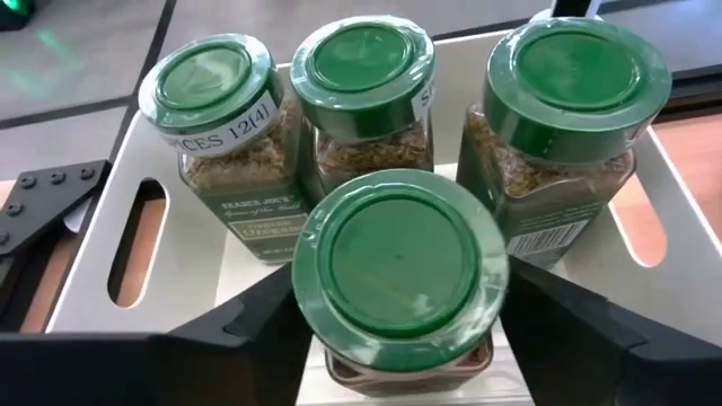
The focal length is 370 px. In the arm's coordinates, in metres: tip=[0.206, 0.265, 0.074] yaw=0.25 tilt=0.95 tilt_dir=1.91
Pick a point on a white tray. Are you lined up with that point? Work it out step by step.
White tray: pixel (113, 179)
Where the gripper would land, going straight down: (398, 270)
Gap right in the image ≈ -0.110 m
Gap up in the image ≈ 0.045 m
Image right, in the arm's axes = (cos(yaw), sin(yaw)) = (cos(0.25), sin(0.25)) = (0.969, 0.247)
Image up, in the arm's axes = (-sin(yaw), cos(yaw)) = (-0.247, 0.969)
Move = gap right × image right + gap up × image up = -0.110 × (0.969, 0.247) + 0.045 × (-0.247, 0.969) = (-0.118, 0.016) m
Goal = tip + move = (0.206, 0.265) + (-0.118, 0.016) = (0.088, 0.281) m
Distance to move = √((-0.118)² + 0.016²) = 0.119 m
Lined up (within 0.02 m)? 0.119 ≥ 0.02, so no
